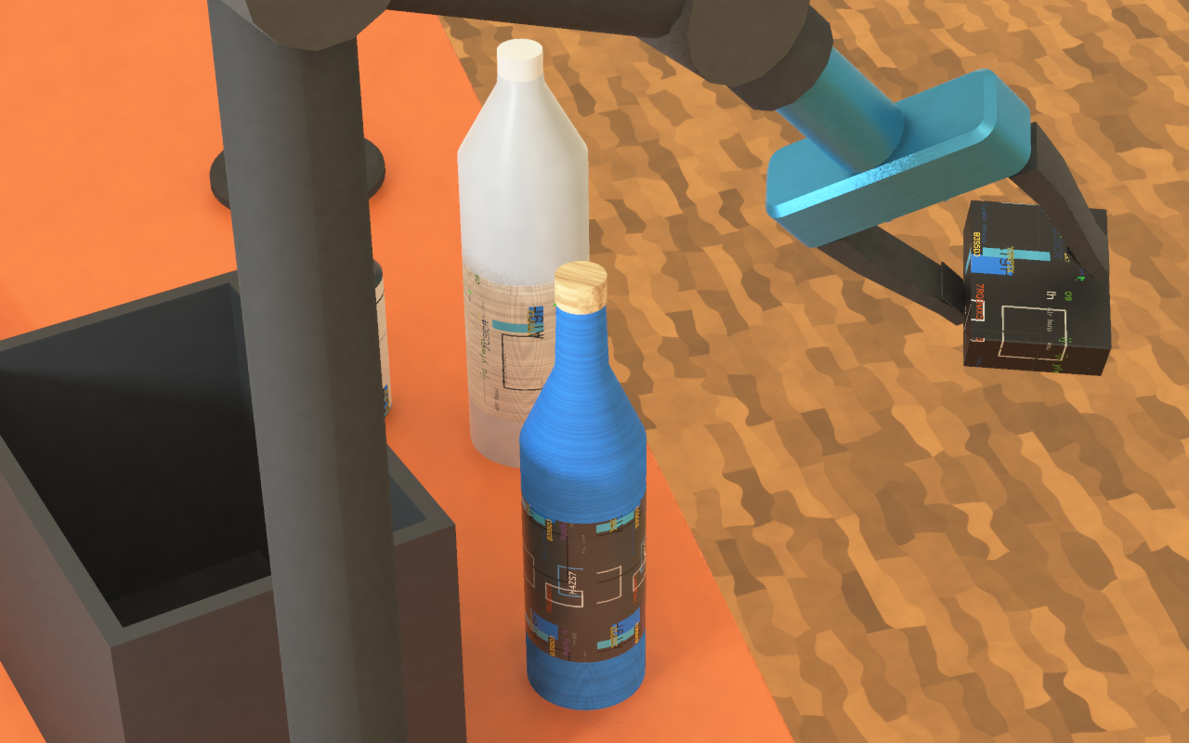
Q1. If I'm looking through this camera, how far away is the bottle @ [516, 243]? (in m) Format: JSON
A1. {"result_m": 1.64}

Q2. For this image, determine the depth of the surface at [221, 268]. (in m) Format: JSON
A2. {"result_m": 1.97}

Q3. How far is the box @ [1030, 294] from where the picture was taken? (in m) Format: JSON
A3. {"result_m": 1.30}

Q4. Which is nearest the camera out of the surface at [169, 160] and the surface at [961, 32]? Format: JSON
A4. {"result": "surface at [169, 160]"}

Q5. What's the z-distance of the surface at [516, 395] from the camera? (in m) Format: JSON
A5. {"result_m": 1.71}

